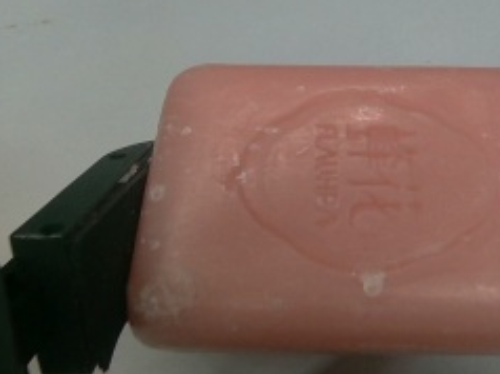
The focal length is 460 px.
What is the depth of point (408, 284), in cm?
6.2
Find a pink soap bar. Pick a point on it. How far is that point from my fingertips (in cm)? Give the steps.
Where the fingertips would meet: pixel (343, 171), depth: about 11.4 cm
Pink soap bar: pixel (364, 223), depth: about 6.5 cm
Ahead = object depth - fingertip depth = 6.5 - 11.4 = -4.9 cm
Right of the fingertips: about -0.1 cm
Down from the fingertips: about 0.4 cm
Straight-line distance = sqrt(ahead^2 + right^2 + down^2) = sqrt((-4.9)^2 + (-0.1)^2 + 0.4^2) = 4.9 cm
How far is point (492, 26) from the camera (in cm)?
18.3
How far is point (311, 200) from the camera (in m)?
0.067
